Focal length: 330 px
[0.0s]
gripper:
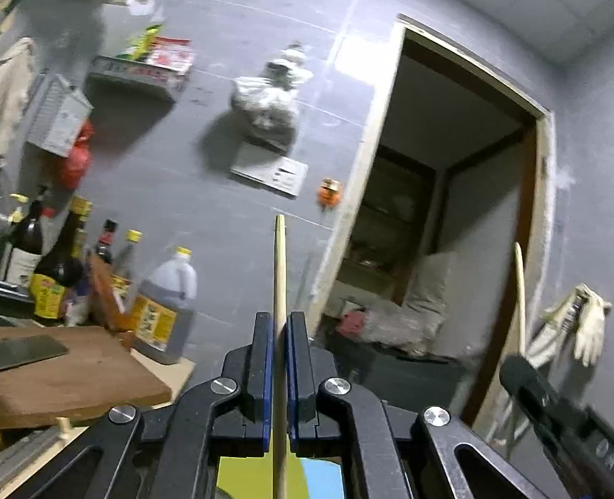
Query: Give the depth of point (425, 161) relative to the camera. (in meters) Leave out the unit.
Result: 2.16
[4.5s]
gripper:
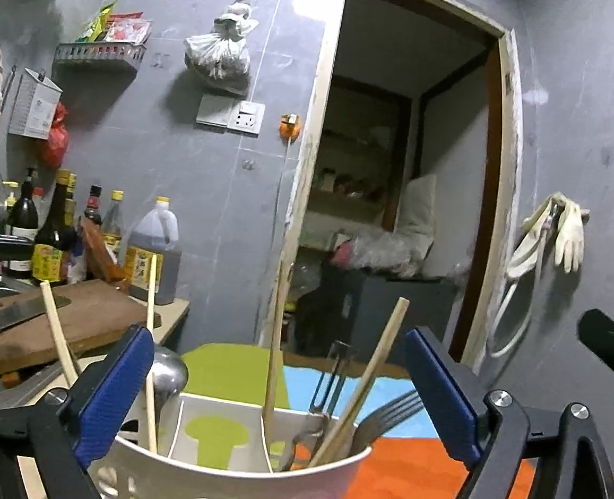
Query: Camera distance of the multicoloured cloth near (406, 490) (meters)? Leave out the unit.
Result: 0.27
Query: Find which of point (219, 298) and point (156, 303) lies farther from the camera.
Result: point (219, 298)
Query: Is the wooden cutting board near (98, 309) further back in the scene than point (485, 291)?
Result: no
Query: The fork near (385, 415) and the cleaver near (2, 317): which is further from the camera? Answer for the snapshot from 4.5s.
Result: cleaver
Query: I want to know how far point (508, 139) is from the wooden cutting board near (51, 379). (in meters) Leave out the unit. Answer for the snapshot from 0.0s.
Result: 1.98
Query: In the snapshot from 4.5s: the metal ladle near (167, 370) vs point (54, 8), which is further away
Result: point (54, 8)
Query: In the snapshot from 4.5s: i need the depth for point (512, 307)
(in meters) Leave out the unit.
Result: 0.95
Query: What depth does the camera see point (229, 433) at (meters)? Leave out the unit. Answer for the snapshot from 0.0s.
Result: 0.07
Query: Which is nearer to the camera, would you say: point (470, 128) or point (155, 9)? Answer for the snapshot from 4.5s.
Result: point (155, 9)
